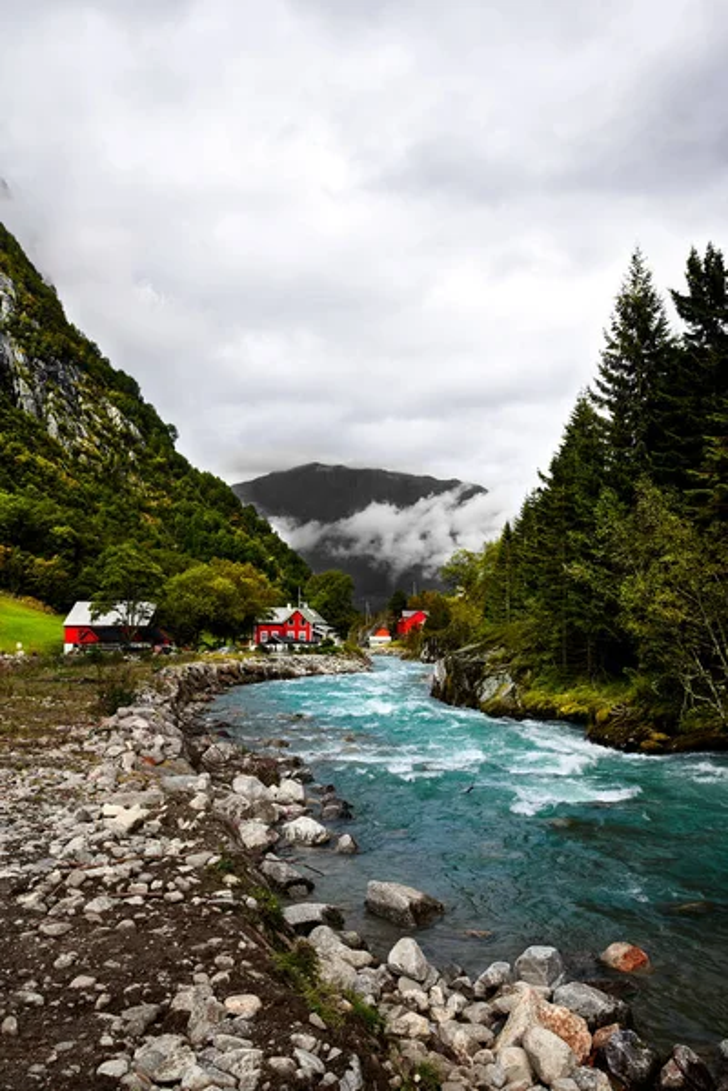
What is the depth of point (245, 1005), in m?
5.707
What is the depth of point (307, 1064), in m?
5.000
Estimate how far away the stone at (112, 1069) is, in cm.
470.7
